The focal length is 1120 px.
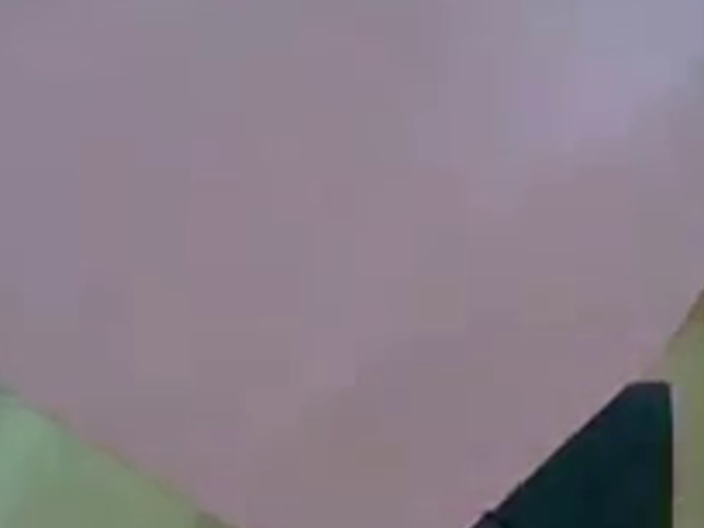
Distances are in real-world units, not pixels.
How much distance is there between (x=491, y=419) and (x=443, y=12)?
0.13 metres

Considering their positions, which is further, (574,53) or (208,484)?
(574,53)

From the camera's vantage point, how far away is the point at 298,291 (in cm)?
24.8

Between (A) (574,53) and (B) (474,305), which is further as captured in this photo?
(A) (574,53)

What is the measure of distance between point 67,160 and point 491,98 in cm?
9.9

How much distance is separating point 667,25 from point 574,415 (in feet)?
0.41

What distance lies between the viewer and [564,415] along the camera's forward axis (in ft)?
0.73

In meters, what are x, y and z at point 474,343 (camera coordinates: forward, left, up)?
(0.235, -0.026, -0.017)

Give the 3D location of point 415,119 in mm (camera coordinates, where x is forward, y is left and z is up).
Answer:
(277, -16, 35)

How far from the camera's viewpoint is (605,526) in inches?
2.83

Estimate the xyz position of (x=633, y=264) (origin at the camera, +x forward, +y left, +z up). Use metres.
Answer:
(0.243, -0.062, 0.000)

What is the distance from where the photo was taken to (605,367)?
0.23 meters

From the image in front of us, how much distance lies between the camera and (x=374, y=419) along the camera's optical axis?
22.7 cm

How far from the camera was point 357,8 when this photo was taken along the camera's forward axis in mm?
305

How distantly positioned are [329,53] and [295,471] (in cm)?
11.8

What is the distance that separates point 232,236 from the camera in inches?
10.24

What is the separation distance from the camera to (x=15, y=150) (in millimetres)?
282

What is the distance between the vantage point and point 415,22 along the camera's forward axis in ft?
0.98

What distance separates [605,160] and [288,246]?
0.250 ft

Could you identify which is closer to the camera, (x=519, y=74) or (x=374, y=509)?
(x=374, y=509)

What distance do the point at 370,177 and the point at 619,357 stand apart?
7.4cm
